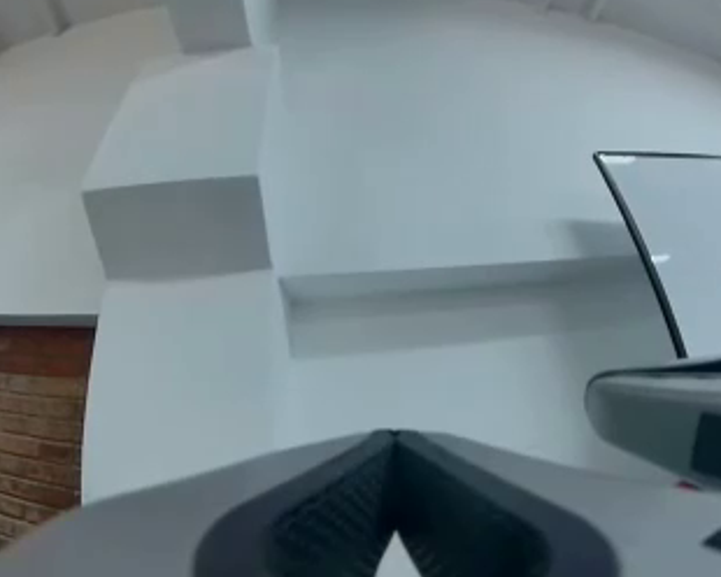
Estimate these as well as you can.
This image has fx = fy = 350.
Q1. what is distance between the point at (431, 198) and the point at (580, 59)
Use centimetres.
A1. 124.1 cm.

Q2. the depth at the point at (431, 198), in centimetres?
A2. 86.2 cm.

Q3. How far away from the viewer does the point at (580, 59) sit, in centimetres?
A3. 124.5 cm.

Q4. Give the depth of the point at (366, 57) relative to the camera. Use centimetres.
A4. 112.7 cm.

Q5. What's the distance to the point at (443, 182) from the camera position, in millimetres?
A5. 885 mm.

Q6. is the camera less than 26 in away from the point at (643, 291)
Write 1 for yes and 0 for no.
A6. 0

